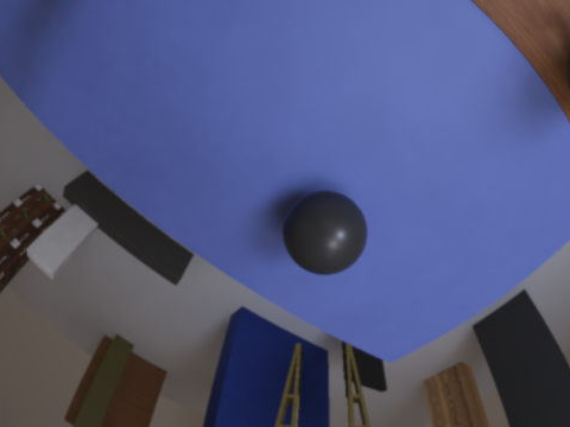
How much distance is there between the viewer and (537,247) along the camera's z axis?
0.24 m

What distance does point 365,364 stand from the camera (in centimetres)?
144.0

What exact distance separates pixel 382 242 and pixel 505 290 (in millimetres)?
213

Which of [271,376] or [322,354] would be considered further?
[322,354]

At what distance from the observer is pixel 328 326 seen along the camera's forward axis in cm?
33.1

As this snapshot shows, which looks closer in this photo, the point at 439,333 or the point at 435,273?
the point at 435,273

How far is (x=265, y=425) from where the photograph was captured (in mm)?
1179

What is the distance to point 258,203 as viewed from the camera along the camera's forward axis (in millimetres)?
247

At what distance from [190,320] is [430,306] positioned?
195.3 cm

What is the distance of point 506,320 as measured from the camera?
143.4cm

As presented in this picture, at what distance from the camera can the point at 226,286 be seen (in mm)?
1631

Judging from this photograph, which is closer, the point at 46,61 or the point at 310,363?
the point at 46,61

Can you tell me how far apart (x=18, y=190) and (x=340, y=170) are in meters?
2.52

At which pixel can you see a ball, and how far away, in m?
(324, 233), 0.182 m

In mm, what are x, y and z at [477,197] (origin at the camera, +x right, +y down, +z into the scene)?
(182, -16, 216)

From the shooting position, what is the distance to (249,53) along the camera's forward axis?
0.593 ft

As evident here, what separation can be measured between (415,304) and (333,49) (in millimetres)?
290

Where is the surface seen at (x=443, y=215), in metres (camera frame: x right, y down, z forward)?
(0.149, 0.002, 0.231)
